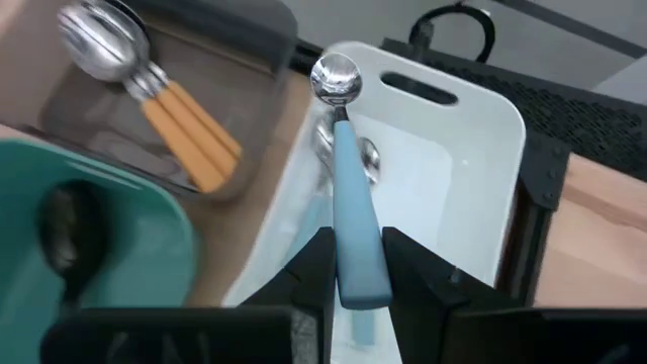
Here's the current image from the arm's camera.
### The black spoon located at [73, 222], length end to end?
~6.9cm

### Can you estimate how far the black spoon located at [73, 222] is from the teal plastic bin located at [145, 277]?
~6.0cm

